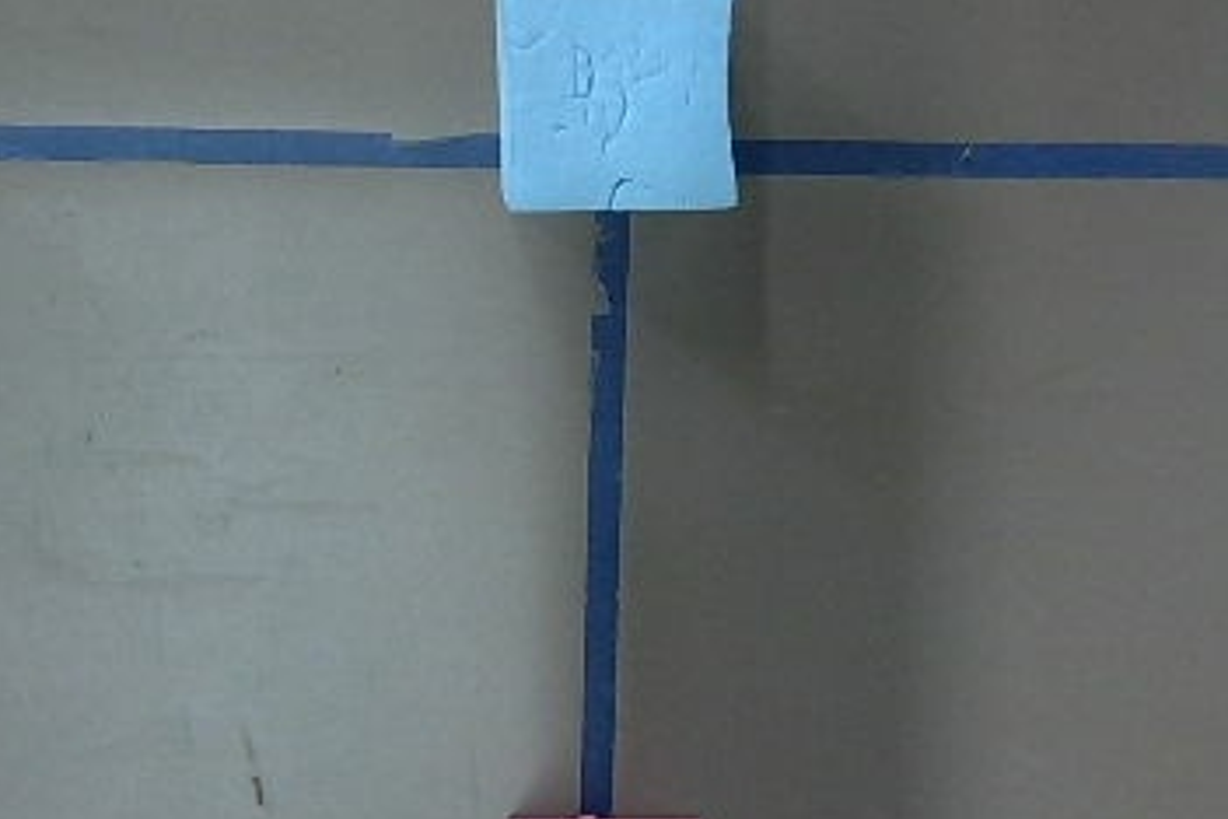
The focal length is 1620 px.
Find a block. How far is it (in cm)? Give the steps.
Location: (614, 50)
Edge pixels: (502, 91), (726, 88)
Span in pixels = √((726 − 502)² + (91 − 88)²) = 224 px
Actual span ≈ 5.4 cm
Distance from the camera = focal length × actual span / span in pixels = 1620 × 5.4 / 224 = 39.1 cm
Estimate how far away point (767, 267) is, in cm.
46.4
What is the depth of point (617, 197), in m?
0.401
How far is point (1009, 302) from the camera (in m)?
0.466
